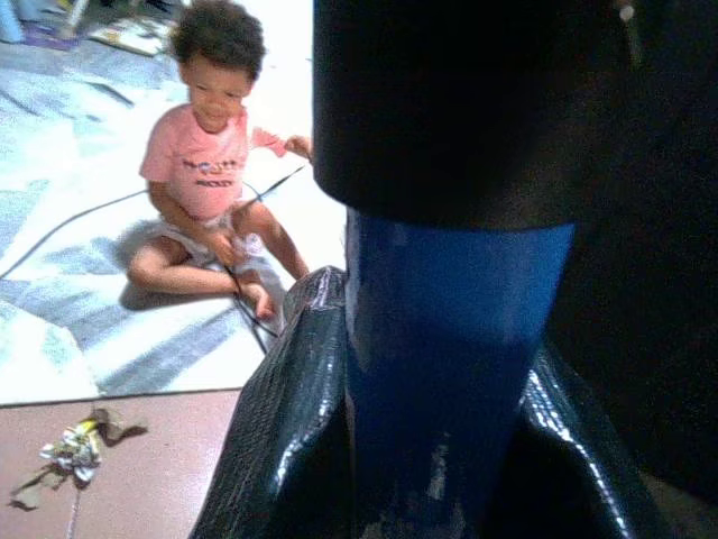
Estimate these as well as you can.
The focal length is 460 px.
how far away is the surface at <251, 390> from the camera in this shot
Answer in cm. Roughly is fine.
6 cm.
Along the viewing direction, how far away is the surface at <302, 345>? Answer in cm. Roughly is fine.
6 cm.
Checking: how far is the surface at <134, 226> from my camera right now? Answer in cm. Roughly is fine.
116 cm.
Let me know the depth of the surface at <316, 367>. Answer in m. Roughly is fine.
0.06 m.
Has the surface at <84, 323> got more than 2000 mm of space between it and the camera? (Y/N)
N.
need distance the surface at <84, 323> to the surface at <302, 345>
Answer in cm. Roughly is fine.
102 cm.
